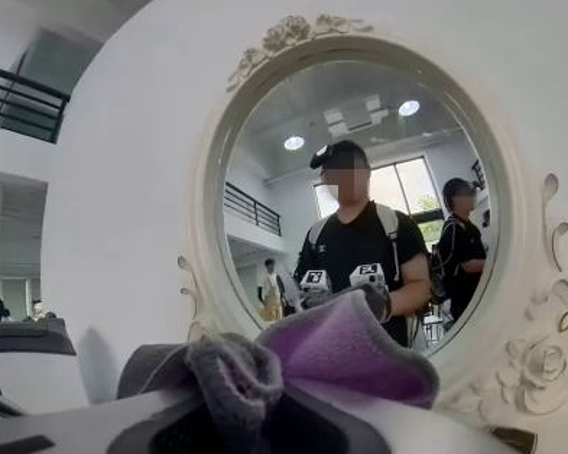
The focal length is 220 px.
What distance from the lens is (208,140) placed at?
1.377ft

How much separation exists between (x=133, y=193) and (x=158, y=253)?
0.212 meters

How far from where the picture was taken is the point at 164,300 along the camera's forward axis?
41.0 centimetres

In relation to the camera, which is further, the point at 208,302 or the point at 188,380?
the point at 208,302

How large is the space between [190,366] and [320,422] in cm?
5.4

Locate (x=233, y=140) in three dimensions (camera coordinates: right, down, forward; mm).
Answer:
(-105, -189, 463)

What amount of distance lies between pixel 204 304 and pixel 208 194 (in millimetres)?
208

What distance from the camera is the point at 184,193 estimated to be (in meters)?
0.429

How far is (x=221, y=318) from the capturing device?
319mm

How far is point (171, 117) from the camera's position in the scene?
0.505 meters

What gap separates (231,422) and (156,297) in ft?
1.478

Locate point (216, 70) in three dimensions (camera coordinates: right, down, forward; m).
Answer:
(-0.150, -0.386, 0.474)

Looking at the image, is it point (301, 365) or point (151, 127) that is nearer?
point (301, 365)

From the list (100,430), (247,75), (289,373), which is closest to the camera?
(100,430)

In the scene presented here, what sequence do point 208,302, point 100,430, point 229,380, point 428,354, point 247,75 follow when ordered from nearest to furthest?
point 100,430 < point 229,380 < point 428,354 < point 208,302 < point 247,75

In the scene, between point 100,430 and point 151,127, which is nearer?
point 100,430

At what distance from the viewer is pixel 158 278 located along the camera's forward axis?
42.3 cm

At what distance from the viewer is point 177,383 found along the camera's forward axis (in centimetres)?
7.1

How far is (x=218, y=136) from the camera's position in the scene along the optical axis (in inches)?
16.86

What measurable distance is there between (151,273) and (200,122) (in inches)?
14.16

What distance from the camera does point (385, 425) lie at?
0.050 meters

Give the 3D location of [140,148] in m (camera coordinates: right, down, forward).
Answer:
(-0.391, -0.238, 0.536)

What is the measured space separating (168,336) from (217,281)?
0.653ft
